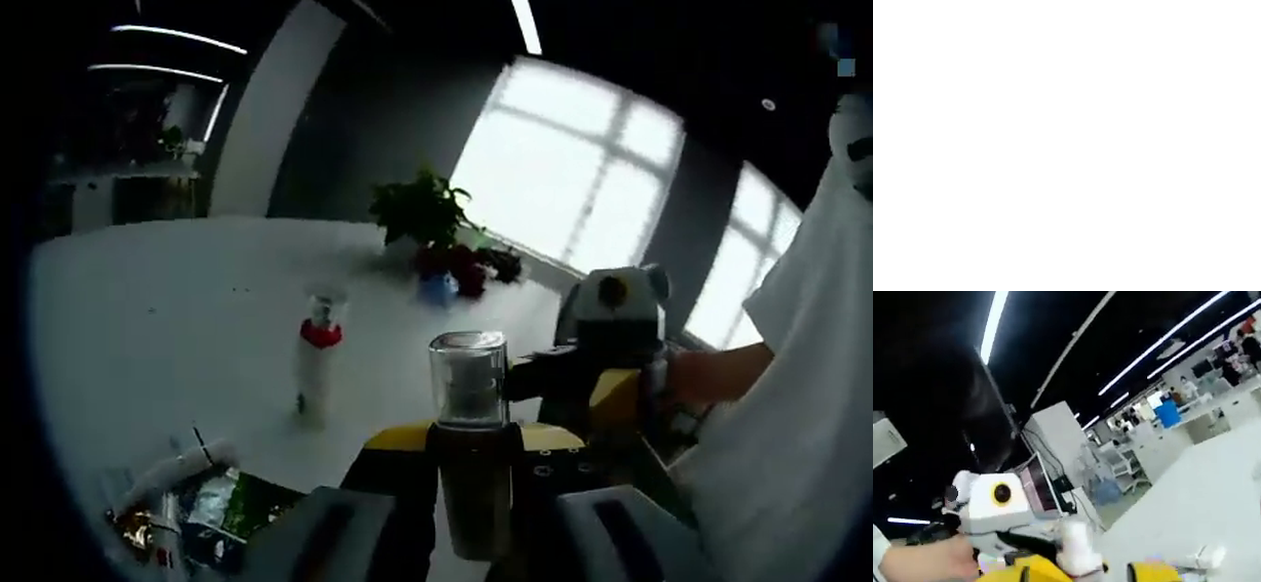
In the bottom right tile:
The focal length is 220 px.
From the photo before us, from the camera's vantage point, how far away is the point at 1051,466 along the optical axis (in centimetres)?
513.5

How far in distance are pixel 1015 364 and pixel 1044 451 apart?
2466mm

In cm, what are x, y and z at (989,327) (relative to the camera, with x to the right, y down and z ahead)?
(-75.5, -109.6, 182.2)

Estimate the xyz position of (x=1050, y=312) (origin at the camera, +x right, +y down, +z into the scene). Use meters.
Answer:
(-0.234, -1.639, 2.461)

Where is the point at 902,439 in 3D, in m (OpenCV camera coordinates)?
(-2.206, -0.068, 2.267)

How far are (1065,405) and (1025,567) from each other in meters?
5.474

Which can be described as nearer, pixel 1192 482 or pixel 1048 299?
pixel 1192 482

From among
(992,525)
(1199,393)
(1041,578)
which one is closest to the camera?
(1041,578)

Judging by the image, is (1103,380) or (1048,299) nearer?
(1048,299)

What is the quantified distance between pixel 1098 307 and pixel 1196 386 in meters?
3.543

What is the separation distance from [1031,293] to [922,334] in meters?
1.251

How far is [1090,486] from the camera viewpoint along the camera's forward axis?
4.307 meters

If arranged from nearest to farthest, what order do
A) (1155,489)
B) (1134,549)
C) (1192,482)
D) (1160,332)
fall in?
(1134,549), (1192,482), (1155,489), (1160,332)

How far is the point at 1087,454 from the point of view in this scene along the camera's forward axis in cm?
433.5

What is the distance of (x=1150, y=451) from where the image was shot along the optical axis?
2.911m

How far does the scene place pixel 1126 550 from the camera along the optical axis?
0.493 meters

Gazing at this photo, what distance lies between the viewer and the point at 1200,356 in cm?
447.2

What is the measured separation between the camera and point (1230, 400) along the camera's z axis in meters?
1.768

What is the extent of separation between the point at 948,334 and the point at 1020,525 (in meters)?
2.457

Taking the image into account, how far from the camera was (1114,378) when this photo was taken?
5.312m

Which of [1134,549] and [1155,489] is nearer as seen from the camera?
[1134,549]

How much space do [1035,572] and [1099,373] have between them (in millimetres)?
5220

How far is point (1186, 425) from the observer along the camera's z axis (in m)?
2.769
